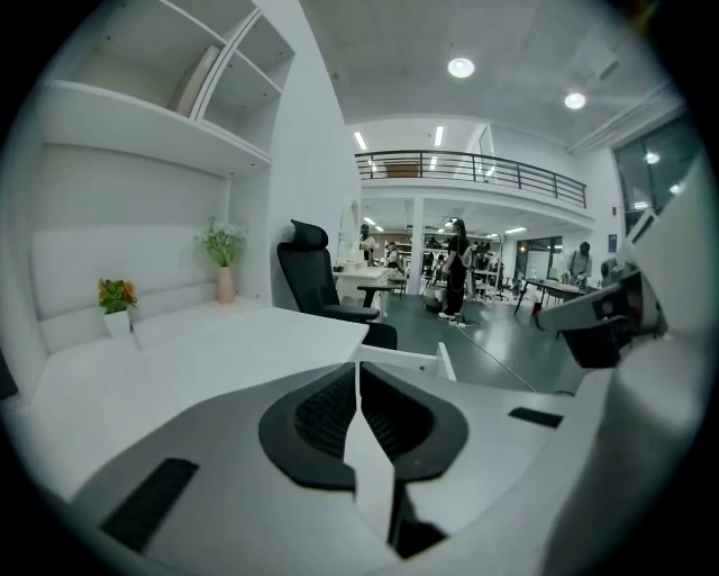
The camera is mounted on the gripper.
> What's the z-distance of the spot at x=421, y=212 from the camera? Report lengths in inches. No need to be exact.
approx. 146 inches
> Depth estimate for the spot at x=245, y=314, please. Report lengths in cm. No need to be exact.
approx. 46 centimetres
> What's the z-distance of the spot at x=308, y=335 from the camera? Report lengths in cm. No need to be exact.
approx. 39 centimetres
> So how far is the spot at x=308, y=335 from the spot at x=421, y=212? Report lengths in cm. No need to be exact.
approx. 414 centimetres
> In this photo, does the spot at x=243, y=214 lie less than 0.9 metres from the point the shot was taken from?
yes
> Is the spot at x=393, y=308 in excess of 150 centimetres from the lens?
yes
